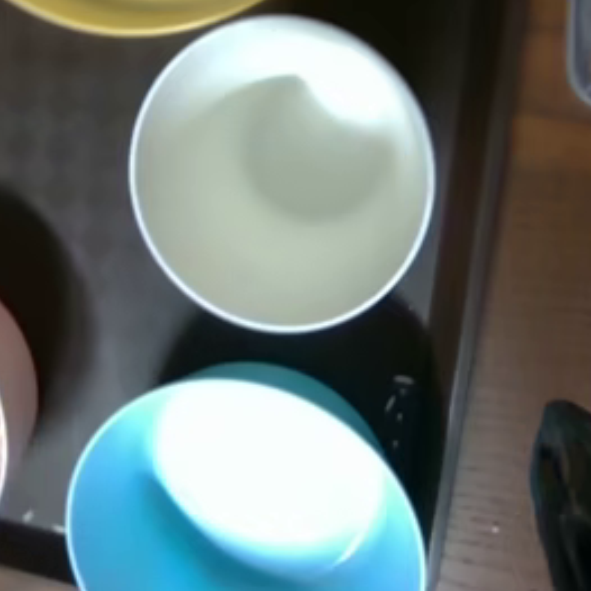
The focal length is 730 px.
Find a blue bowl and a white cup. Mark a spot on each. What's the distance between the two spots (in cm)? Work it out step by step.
Blue bowl: pixel (147, 558), depth ≈ 27.1 cm
White cup: pixel (282, 156), depth ≈ 26.1 cm
Offset in the image plane ≈ 15.7 cm
Depth offset = 27.1 − 26.1 = 1.0 cm
Straight-line distance = √(offset in the image plane² + depth offset²) = √(15.7² + 1.0²) = 15.7 cm
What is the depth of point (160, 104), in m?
0.188
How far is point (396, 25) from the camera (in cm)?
24.6
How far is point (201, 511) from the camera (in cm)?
28.7
